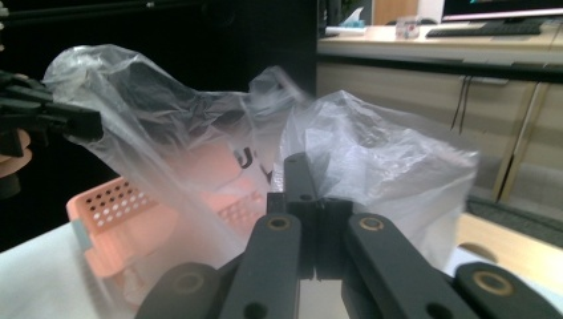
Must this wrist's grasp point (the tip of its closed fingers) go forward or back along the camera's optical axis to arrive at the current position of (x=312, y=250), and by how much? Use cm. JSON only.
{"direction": "back", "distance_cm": 3.0}

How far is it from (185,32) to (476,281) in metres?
1.589

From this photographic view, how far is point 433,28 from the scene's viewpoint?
155.0 cm

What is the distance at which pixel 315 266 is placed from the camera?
0.277 feet

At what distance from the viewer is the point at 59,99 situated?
0.792 feet

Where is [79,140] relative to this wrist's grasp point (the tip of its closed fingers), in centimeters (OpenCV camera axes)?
(-17.1, -2.2, 11.7)

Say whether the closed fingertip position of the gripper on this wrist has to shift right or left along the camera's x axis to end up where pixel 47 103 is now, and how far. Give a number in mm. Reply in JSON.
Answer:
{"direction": "left", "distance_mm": 197}

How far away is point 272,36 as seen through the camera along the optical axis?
1.472 meters

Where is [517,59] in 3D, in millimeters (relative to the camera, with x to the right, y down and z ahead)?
(915, -388, 1109)

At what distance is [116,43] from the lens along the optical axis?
120.0cm

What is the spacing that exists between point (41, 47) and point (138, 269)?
111.1cm

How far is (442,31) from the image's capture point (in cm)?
144.0

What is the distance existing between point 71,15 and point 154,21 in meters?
0.323

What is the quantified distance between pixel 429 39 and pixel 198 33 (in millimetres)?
1142

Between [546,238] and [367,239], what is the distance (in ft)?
5.310

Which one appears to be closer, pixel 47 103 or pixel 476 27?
pixel 47 103

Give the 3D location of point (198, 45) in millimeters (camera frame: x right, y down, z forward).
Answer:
(-427, -587, 1490)

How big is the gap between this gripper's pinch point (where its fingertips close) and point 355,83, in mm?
1643

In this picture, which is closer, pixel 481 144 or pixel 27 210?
pixel 27 210

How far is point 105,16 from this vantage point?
1145mm

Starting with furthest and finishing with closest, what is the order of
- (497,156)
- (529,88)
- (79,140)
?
1. (497,156)
2. (529,88)
3. (79,140)

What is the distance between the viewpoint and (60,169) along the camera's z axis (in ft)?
3.165

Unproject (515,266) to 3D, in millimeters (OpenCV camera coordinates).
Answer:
(311, 142, 379)

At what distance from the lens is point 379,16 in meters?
2.259

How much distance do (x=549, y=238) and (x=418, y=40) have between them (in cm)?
103.3

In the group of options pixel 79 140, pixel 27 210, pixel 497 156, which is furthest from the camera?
pixel 497 156

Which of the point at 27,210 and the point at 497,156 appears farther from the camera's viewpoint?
the point at 497,156
